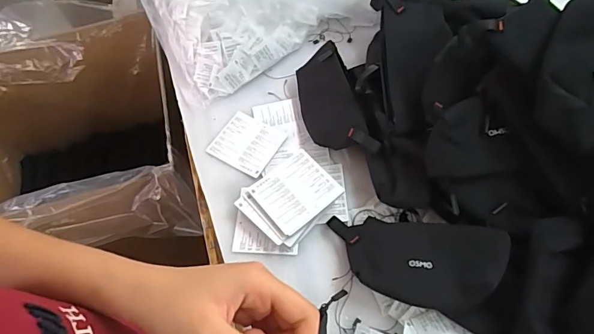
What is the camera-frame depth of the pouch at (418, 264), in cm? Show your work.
Edges: (327, 225), (510, 239)
Actual size across the view ≈ 22.7 cm
Apparent size = sqrt((510 - 327)^2 + (239 - 225)^2) = 184 px
Focal length ≈ 410 px
Distance from the camera = focal length * actual size / apparent size = 410 * 22.7 / 184 = 50.6 cm
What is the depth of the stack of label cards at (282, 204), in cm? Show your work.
Edges: (319, 164), (258, 229)
Actual size across the view ≈ 12.5 cm
Apparent size = sqrt((319 - 258)^2 + (229 - 164)^2) = 89 px
Distance from the camera = focal length * actual size / apparent size = 410 * 12.5 / 89 = 57.6 cm
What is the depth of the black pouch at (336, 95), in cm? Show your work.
Edges: (316, 51), (352, 146)
Actual size across the view ≈ 15.7 cm
Apparent size = sqrt((352 - 316)^2 + (146 - 51)^2) = 102 px
Distance from the camera = focal length * actual size / apparent size = 410 * 15.7 / 102 = 63.1 cm
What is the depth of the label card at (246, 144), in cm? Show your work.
Edges: (221, 129), (272, 157)
Actual size across the view ≈ 9.2 cm
Apparent size = sqrt((272 - 221)^2 + (157 - 129)^2) = 58 px
Distance from the camera = focal length * actual size / apparent size = 410 * 9.2 / 58 = 65.0 cm
